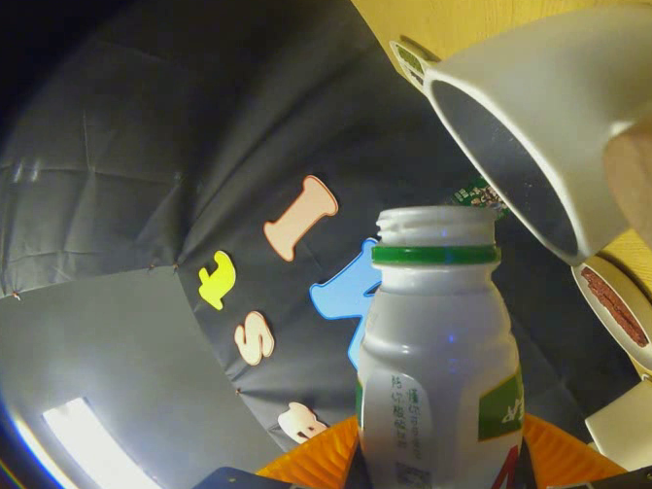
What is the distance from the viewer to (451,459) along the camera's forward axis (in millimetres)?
65

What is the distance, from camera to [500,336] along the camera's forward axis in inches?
2.83

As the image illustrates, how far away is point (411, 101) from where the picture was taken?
0.804 meters

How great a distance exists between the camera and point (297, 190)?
40.74 inches

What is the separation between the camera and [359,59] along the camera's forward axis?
799 millimetres

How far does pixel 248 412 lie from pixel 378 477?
1.394 metres

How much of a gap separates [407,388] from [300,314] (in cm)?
96.8

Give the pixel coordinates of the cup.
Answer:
[592, 107]

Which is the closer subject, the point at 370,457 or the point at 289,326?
the point at 370,457

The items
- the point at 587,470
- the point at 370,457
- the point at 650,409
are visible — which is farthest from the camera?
the point at 650,409

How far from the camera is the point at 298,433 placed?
100.8cm

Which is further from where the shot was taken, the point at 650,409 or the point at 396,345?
the point at 650,409

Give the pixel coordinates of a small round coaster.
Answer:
[625,309]

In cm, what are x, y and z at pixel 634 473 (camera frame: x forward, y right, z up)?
(2.9, 7.0, -6.7)

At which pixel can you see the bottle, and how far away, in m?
(438, 390), 0.067 m

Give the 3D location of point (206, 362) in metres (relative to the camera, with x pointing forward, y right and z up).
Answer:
(1.355, -0.615, -0.580)

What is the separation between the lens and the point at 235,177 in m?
1.122

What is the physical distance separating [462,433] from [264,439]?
4.812ft

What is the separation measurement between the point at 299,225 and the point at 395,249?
3.150ft

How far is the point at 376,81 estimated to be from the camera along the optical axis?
2.686 feet
